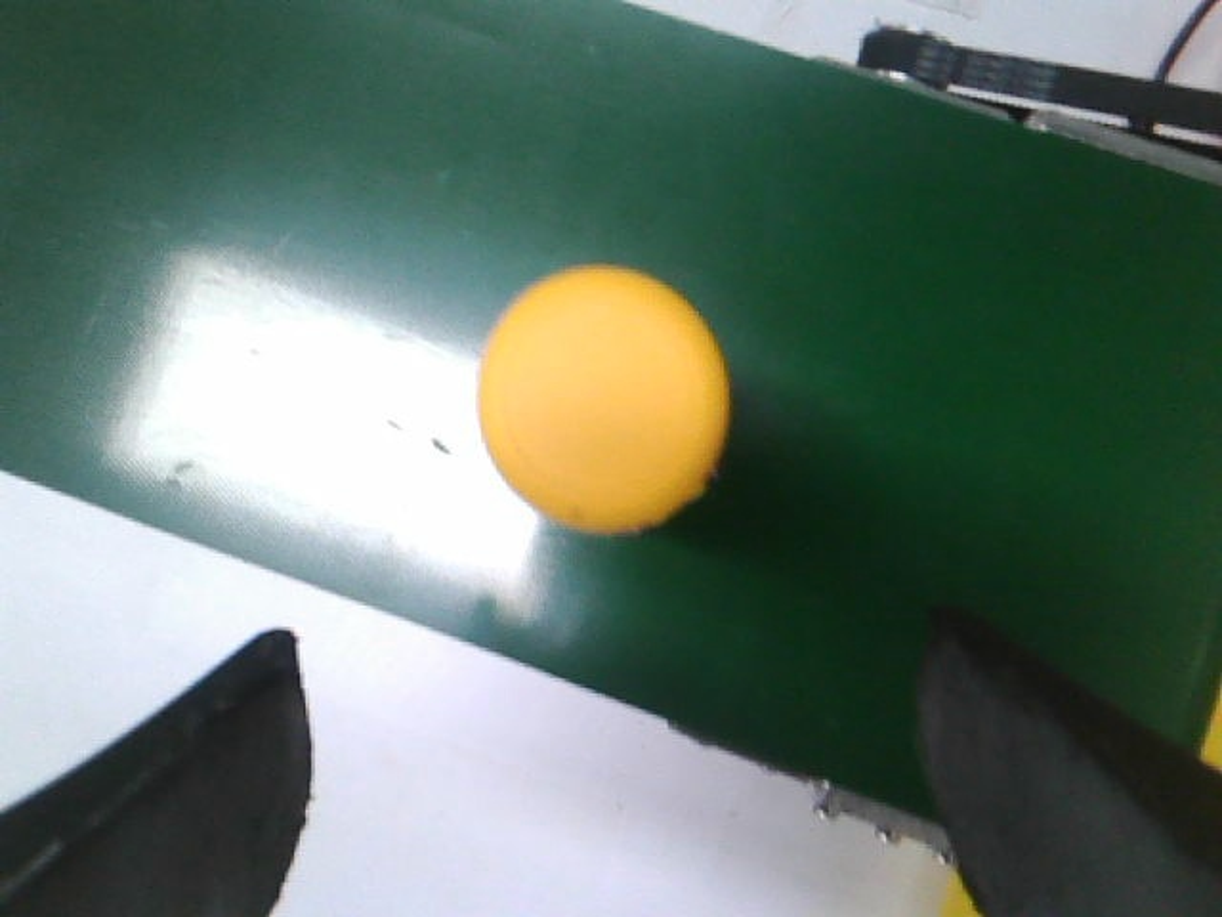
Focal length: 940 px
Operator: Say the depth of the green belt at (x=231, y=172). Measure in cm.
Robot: 21.8cm.
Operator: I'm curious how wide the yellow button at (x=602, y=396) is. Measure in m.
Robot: Close to 0.033m.
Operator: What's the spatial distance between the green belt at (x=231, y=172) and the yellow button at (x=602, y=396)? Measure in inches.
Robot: Roughly 5.5in in a straight line.
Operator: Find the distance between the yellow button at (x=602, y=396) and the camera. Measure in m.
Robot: 0.121m from the camera.
